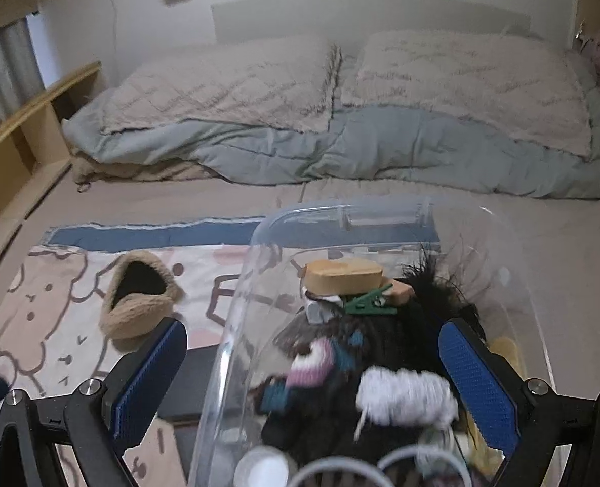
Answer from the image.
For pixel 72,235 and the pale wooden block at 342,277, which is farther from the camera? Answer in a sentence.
In terms of distance to the camera, between pixel 72,235 and the pale wooden block at 342,277 the larger belongs to pixel 72,235.
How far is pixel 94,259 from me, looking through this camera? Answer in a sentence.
The depth of pixel 94,259 is 0.572 metres.
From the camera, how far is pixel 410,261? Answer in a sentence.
The distance between the lens and pixel 410,261 is 0.324 metres.
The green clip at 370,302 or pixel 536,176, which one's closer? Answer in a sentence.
Comparing pixel 536,176 with the green clip at 370,302, the nearer to the camera is the green clip at 370,302.
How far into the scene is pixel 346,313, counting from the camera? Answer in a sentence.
Along the camera's viewing axis, pixel 346,313 is 0.290 metres out.
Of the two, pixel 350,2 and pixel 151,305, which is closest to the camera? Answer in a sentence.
In the comparison between pixel 350,2 and pixel 151,305, the closer to the camera is pixel 151,305.
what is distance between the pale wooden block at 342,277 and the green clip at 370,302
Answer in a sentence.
Between the pale wooden block at 342,277 and the green clip at 370,302, the distance is 0.039 metres.
